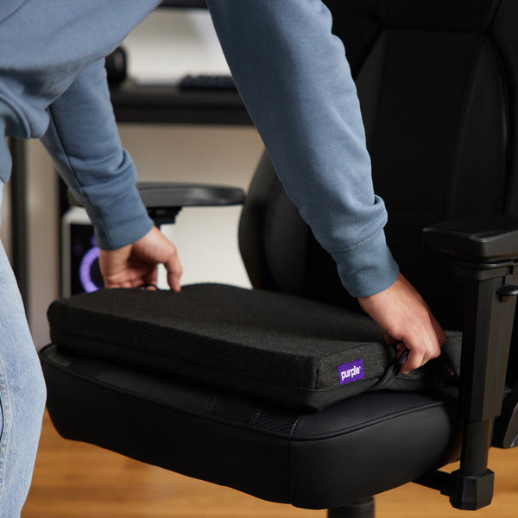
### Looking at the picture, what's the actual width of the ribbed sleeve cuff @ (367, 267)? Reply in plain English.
0.3 feet or so.

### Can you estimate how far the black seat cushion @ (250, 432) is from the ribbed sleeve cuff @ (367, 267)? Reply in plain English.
roughly 1.0 feet

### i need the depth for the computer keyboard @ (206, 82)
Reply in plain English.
The camera is 10.5 feet from the computer keyboard @ (206, 82).

